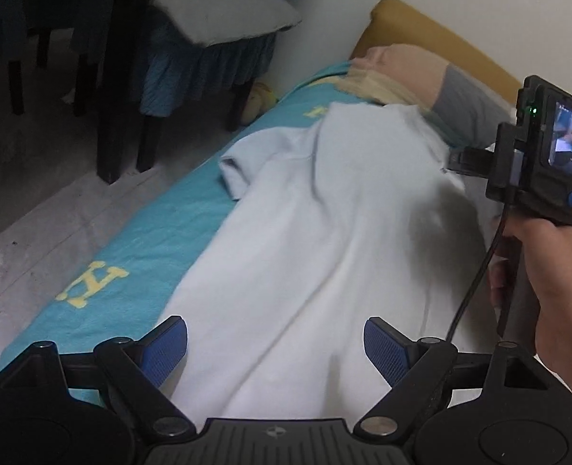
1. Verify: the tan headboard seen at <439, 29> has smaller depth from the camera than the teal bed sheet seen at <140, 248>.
no
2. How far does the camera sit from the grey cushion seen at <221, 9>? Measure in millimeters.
The grey cushion seen at <221, 9> has a depth from the camera of 599 mm.
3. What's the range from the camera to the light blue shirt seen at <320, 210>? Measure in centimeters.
The light blue shirt seen at <320, 210> is at a depth of 30.4 cm.
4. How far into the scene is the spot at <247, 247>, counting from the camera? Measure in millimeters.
The z-distance from the camera to the spot at <247, 247> is 248 mm.
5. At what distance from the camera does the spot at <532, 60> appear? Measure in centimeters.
The spot at <532, 60> is at a depth of 76.6 cm.
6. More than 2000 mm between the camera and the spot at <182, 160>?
no
